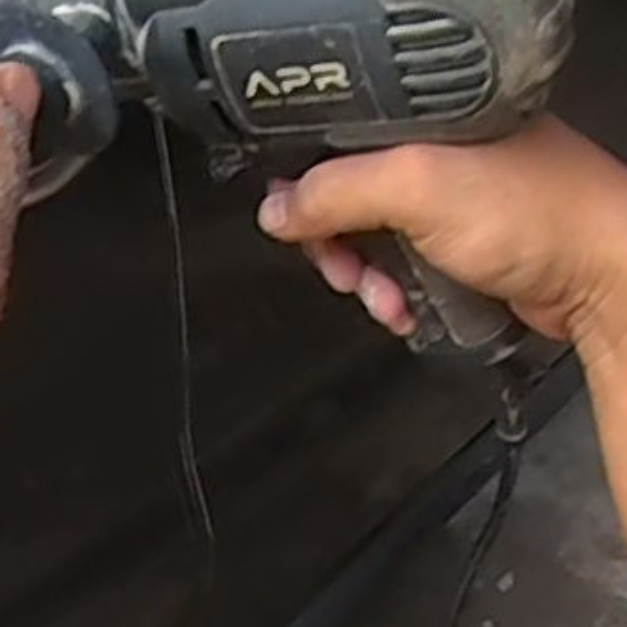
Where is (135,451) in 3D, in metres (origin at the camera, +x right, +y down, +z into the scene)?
(-0.188, 0.146, 1.176)

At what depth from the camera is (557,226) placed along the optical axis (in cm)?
33.1

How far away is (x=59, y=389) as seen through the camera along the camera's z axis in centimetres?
116.4

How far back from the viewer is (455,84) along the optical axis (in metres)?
0.305

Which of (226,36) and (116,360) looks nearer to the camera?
(226,36)

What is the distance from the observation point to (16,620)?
3.759 feet

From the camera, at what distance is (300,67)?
31.7 cm

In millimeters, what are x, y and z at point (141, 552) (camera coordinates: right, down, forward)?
(-182, 252, 1177)

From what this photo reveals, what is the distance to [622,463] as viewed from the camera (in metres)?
0.352

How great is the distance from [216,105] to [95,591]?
3.027 feet

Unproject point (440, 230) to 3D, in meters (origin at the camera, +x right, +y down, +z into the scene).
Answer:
(0.038, -0.025, 0.333)

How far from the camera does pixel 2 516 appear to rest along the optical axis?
3.818ft

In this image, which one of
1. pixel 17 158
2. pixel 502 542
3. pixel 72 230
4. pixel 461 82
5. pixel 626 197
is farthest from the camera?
pixel 502 542

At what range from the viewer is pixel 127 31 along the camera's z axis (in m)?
0.339

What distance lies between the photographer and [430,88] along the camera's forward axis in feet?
1.008

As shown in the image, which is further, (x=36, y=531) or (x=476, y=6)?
(x=36, y=531)

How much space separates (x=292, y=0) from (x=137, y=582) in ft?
3.133

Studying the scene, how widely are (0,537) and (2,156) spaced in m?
0.965

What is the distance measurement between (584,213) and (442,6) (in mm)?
82

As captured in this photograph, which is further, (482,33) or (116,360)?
(116,360)

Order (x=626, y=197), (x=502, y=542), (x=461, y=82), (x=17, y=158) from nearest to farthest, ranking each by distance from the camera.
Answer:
(x=17, y=158) → (x=461, y=82) → (x=626, y=197) → (x=502, y=542)

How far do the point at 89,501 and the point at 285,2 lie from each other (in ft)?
3.073

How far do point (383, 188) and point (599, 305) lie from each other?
0.078m
